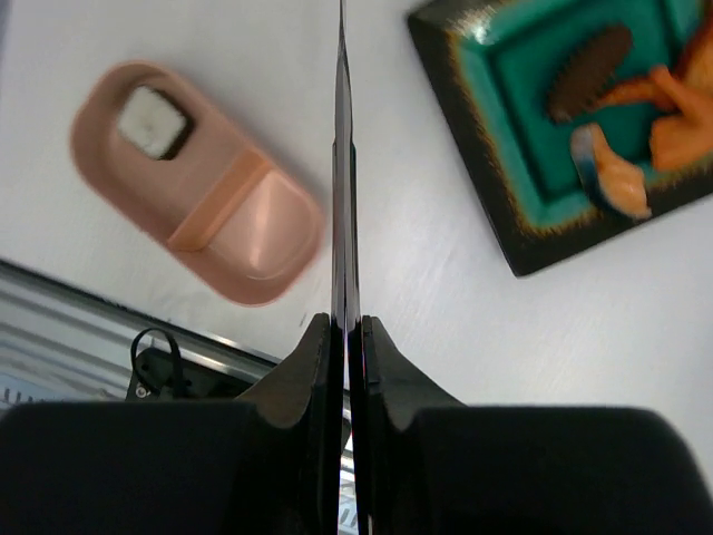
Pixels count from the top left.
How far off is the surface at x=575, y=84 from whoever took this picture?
28.6 centimetres
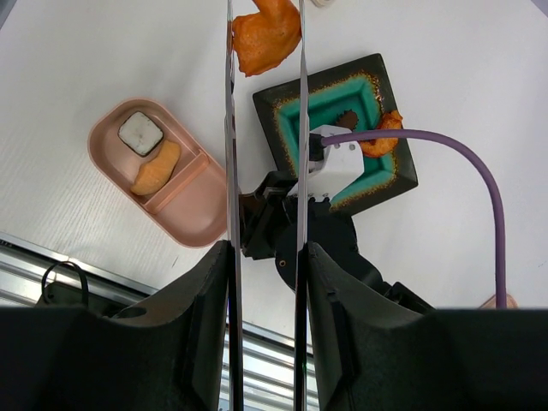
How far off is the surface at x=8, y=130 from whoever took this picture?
37.2 centimetres
